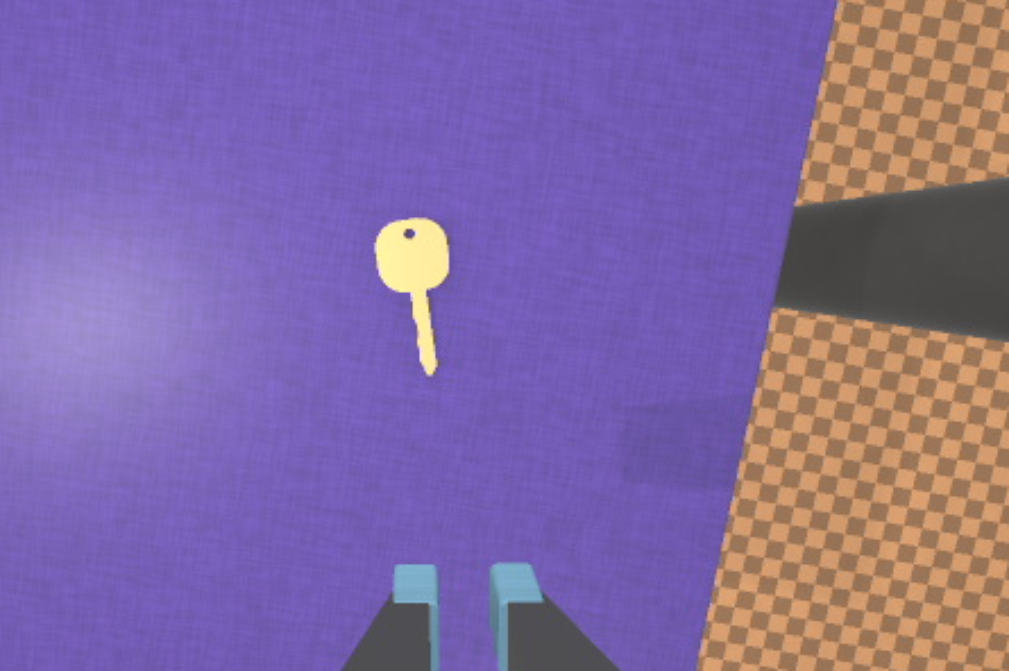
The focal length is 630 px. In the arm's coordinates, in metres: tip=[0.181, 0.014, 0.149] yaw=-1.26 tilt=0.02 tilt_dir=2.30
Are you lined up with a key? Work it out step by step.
Key: pixel (416, 273)
Where the gripper would land: (449, 460)
Gap right in the image: about -0.013 m
Gap up in the image: about 0.071 m
Image right, in the arm's axes = (cos(yaw), sin(yaw)) = (cos(-1.26), sin(-1.26)) = (0.306, -0.952)
Image up, in the arm's axes = (-sin(yaw), cos(yaw)) = (0.952, 0.306)
Move = gap right * image right + gap up * image up = -0.013 * (0.306, -0.952) + 0.071 * (0.952, 0.306) = (0.064, 0.034) m
Target = tip + move = (0.181, 0.014) + (0.064, 0.034) = (0.245, 0.048) m
Distance to move = sqrt(0.064^2 + 0.034^2) = 0.072 m
Lined up (within 0.02 m)? 0.072 >= 0.02, so no
